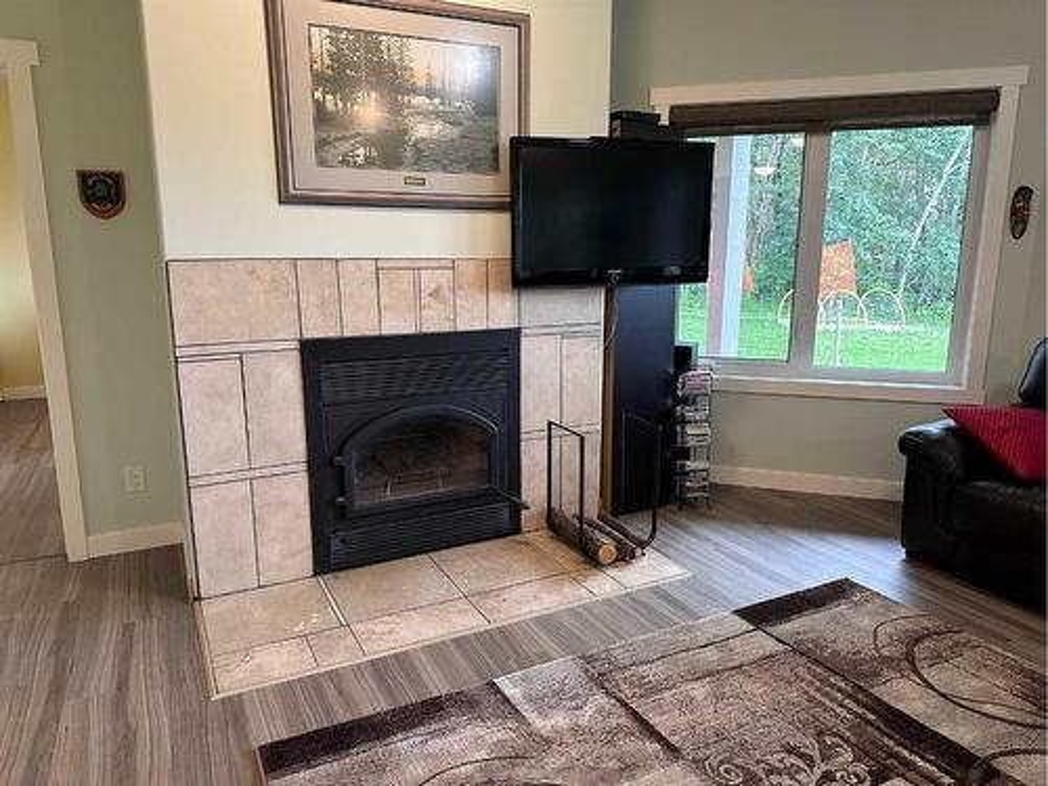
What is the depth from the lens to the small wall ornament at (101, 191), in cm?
288.5
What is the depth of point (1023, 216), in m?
3.338
